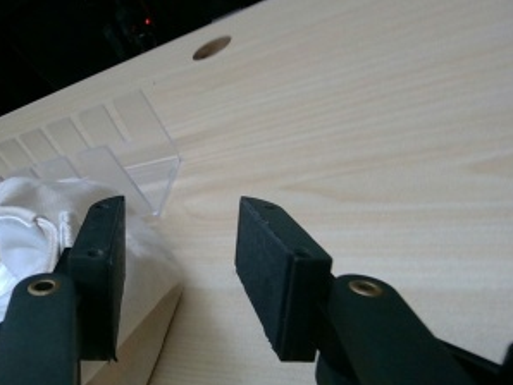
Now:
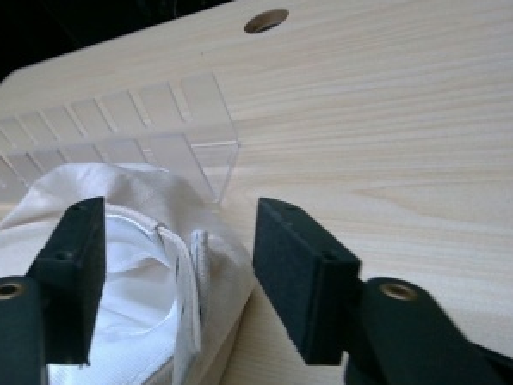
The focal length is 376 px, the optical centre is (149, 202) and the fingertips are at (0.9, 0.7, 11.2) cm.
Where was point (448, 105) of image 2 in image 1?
[365, 99]
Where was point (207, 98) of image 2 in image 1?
[142, 116]
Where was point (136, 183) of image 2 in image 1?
[44, 189]
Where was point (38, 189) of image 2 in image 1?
out of view
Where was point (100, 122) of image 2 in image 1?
[49, 150]
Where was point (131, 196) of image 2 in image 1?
[34, 202]
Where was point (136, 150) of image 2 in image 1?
[69, 168]
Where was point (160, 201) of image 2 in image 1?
[66, 205]
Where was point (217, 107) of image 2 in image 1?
[153, 123]
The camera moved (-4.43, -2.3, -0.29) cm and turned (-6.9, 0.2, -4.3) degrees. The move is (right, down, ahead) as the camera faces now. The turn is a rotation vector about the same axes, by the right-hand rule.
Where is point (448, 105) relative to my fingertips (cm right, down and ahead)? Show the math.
Match in image 1: (365, 99)
Lens distortion: small
Without the rotation = (365, 99) rotated by (6.9, -0.2, 4.3) degrees = (381, 66)
Disparity in x = 381 - 448 = -67 px
Pixels from centre = 381 - 149 = 232 px
Depth = (focal length * move right - pixels from centre * move ahead) / disparity = (376 * (-4.43) - 232 * (-0.29)) / (-67) = (-1665.68 - (-67.28)) / (-67) = -1598.4 / (-67) = 23.9 cm
Right of the camera ~ 19.3 cm
Down from the camera ~ -6.2 cm
Offset = (right, down, depth) - fingertips = (19.3, -6.2, 23.9) - (0.9, 0.7, 11.2) = (18.4, -6.9, 12.7) cm
Between the fingers? no
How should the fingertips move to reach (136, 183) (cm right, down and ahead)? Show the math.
Match in image 1: (44, 189)
Lens distortion: small
Without the rotation = (44, 189) rotated by (6.9, -0.2, 4.3) degrees = (44, 135)
Disparity in x = 44 - 136 = -92 px
Pixels from centre = 44 - 149 = -105 px
Depth = (focal length * move right - pixels from centre * move ahead) / disparity = (376 * (-4.43) - (-105) * (-0.29)) / (-92) = (-1665.68 - 30.45) / (-92) = -1696.13 / (-92) = 18.4 cm
Right of the camera = (x - centre x) * depth / focal length = (136 - 149) * 18.4 / 376 = -0.6 cm
Down from the camera = (y - centre y) * depth / focal length = (183 - 202) * 18.4 / 376 = -0.9 cm
Offset = (right, down, depth) - fingertips = (-0.6, -0.9, 18.4) - (0.9, 0.7, 11.2) = (-1.5, -1.6, 7.2) cm
Between the fingers? no
